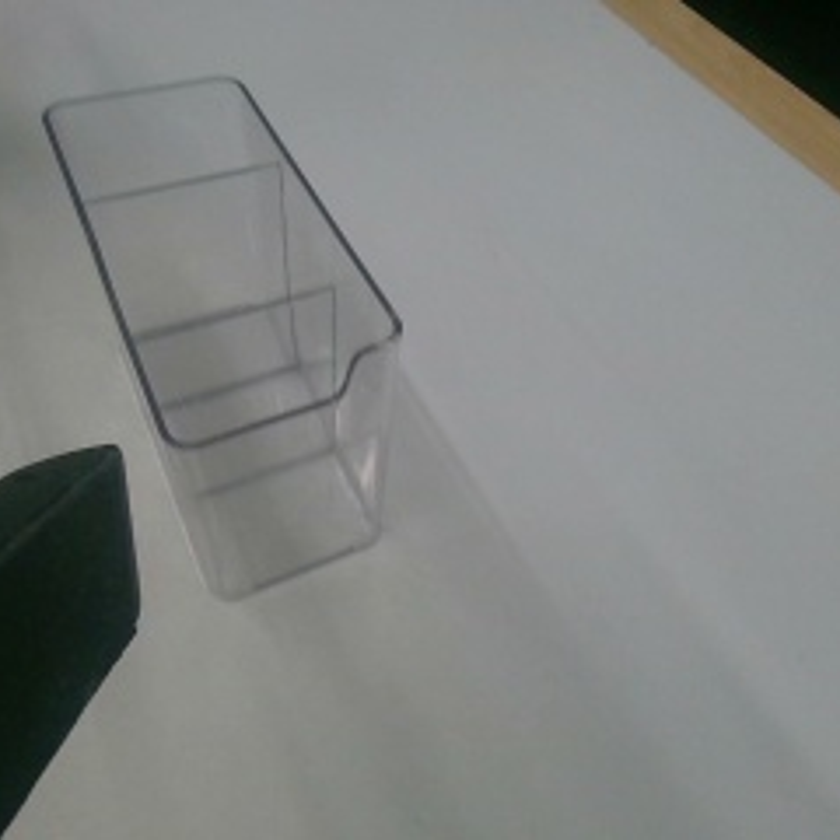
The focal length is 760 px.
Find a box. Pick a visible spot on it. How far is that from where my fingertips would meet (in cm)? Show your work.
Where the fingertips would meet: at (482, 464), depth ≈ 11.2 cm
Box: at (243, 330), depth ≈ 31.9 cm
Ahead = object depth - fingertip depth = 31.9 - 11.2 = 20.7 cm
Right of the fingertips ≈ -8.4 cm
Down from the fingertips ≈ -4.4 cm
Distance = √(ahead² + right² + down²) = √(20.7² + (-8.4)² + (-4.4)²) = 22.8 cm
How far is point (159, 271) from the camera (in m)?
0.28
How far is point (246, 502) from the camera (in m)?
0.21
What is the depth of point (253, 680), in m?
0.23
